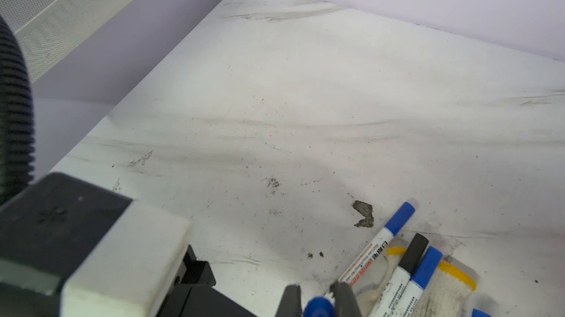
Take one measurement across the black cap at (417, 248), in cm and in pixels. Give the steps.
Real size ≈ 3.3 cm
Edge pixels: (405, 270), (424, 237)
Apparent size = √((424 - 405)² + (270 - 237)²) = 38 px
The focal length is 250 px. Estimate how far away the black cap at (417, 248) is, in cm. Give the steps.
Depth = focal length · real size / apparent size = 250 · 3.3 / 38 = 21.7 cm
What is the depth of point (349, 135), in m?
0.327
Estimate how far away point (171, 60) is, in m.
0.522
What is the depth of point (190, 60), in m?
0.503
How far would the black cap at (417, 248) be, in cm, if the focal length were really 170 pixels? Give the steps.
Depth = focal length · real size / apparent size = 170 · 3.3 / 38 = 14.8 cm
